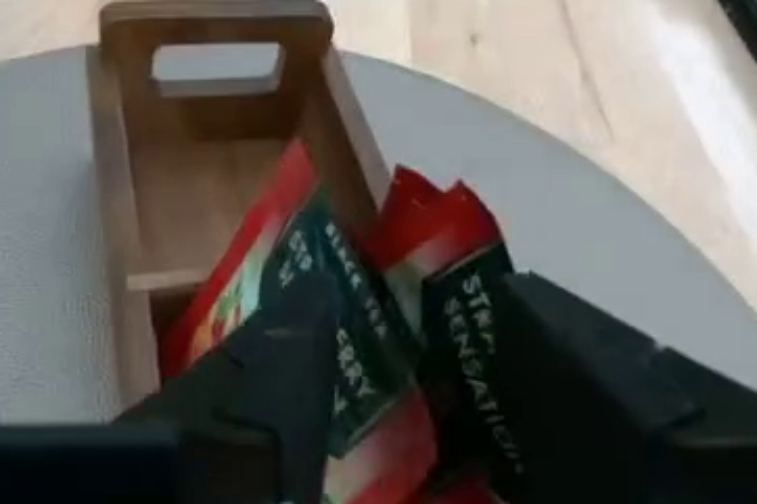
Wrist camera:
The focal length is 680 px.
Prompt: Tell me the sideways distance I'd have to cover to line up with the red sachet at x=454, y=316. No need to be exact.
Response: 7 millimetres to the right

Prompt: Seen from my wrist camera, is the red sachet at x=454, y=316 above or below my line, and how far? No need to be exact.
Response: 6 millimetres down

